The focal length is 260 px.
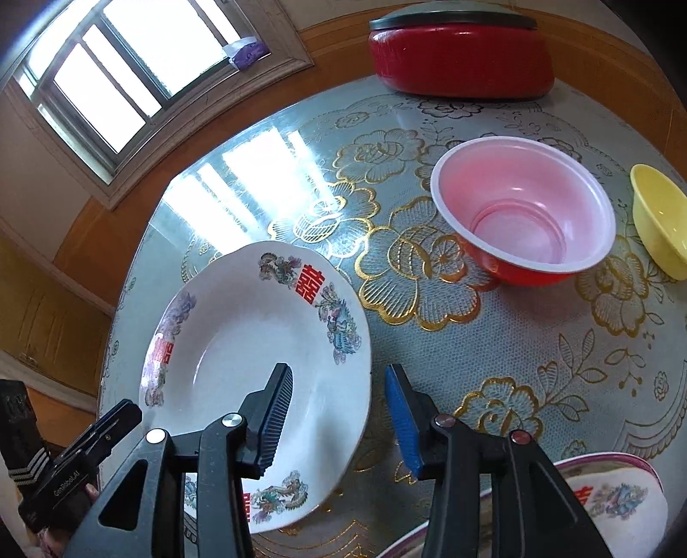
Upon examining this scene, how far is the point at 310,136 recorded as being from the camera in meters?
0.35

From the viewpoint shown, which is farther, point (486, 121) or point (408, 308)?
point (486, 121)

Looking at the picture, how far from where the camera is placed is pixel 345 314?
0.455 ft

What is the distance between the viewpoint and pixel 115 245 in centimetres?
132.9

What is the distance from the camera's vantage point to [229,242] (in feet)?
0.94

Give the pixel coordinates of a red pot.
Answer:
(461,60)

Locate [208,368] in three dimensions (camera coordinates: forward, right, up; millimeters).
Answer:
(192, -106, -56)

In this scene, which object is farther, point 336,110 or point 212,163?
point 212,163

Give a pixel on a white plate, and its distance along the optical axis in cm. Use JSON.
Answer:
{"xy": [258, 365], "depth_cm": 17.7}

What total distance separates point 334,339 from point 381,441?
66mm

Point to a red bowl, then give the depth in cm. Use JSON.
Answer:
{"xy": [523, 215], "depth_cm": 15.2}

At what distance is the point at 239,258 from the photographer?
197 millimetres

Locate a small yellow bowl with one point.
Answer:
(661, 218)

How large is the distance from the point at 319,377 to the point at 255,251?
106 millimetres

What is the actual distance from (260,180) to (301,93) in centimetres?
93.6

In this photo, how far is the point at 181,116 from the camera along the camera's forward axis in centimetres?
85.6

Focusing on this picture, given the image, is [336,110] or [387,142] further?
[336,110]

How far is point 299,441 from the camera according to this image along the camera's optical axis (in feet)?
0.44

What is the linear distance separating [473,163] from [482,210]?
3.4cm

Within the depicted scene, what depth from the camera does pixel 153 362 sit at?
0.19 m

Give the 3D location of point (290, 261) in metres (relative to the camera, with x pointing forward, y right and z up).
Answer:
(0.174, -0.032, 0.026)
